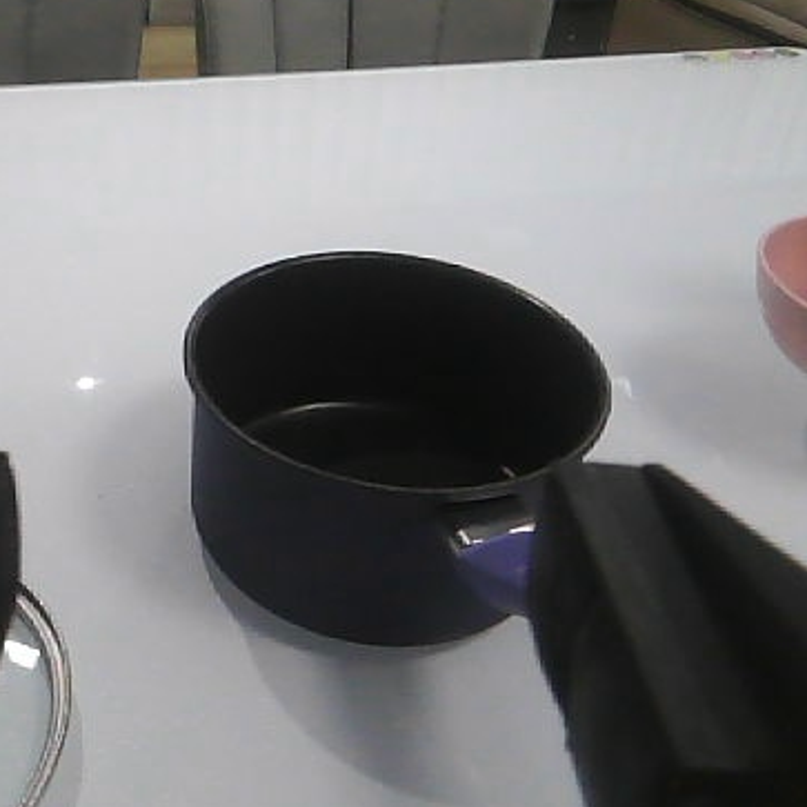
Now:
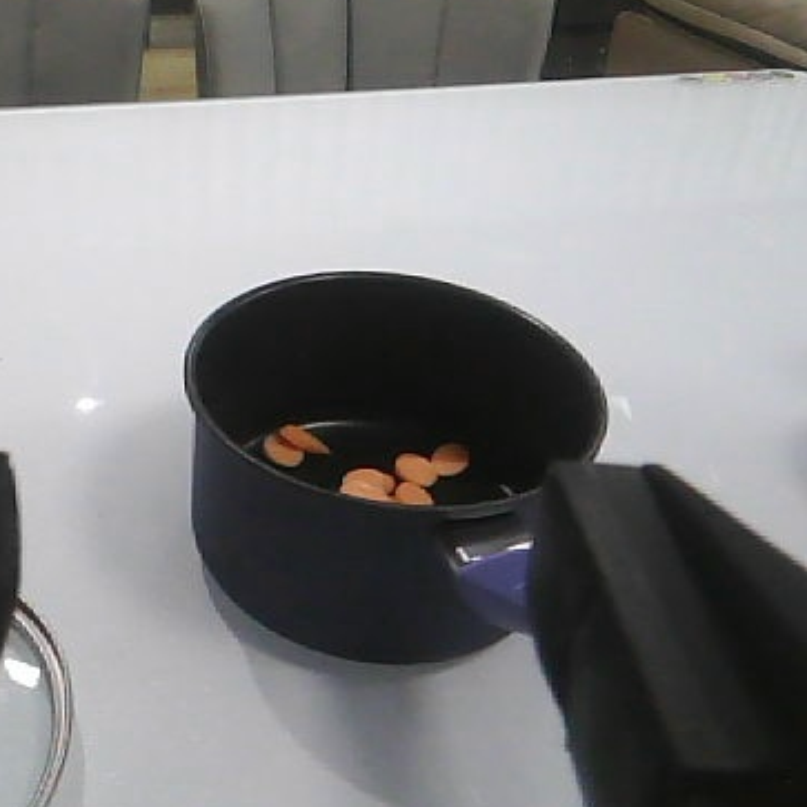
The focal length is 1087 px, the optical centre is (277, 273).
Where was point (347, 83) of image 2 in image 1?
[349, 60]
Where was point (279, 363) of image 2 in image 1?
[278, 344]
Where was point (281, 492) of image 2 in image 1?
[280, 474]
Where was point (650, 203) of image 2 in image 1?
[653, 182]
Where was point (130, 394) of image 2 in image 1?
[129, 374]
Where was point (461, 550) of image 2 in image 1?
[462, 532]
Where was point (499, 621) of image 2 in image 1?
[499, 604]
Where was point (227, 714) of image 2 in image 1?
[227, 696]
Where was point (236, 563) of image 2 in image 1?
[236, 545]
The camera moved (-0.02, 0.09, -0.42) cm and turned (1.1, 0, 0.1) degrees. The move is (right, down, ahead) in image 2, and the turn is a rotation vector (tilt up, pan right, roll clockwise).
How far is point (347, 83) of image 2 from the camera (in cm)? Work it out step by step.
Match in image 1: (349, 60)
Lens distortion: small
Without the rotation = (349, 60) rotated by (-1.1, 0, -0.1) degrees = (348, 81)
Parallax in y = 81 − 83 = -2 px, too small to triangulate
Estimated depth ≈ 144.5 cm
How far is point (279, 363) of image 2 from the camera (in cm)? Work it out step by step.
Match in image 1: (278, 344)
Lens distortion: small
Without the rotation = (278, 344) rotated by (-1.1, 0, -0.1) degrees = (278, 365)
Parallax in y = 365 − 363 = 2 px, too small to triangulate
Estimated depth ≈ 51.1 cm
